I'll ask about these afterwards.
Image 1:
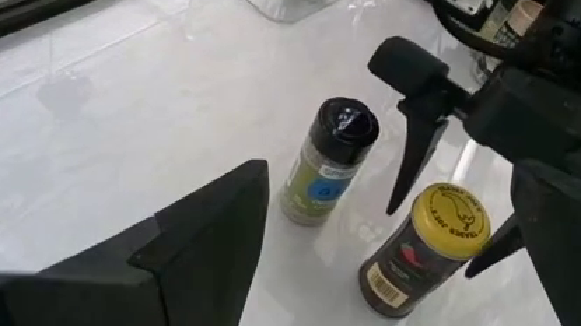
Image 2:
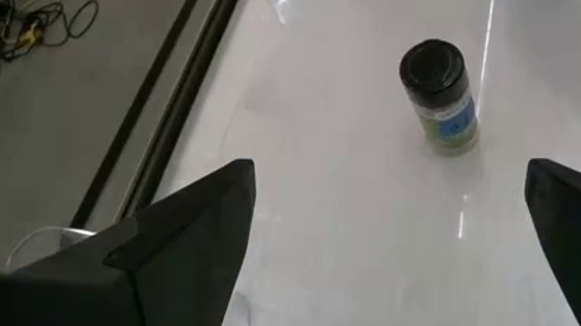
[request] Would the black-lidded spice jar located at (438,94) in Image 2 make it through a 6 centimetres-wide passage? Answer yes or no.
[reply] Yes.
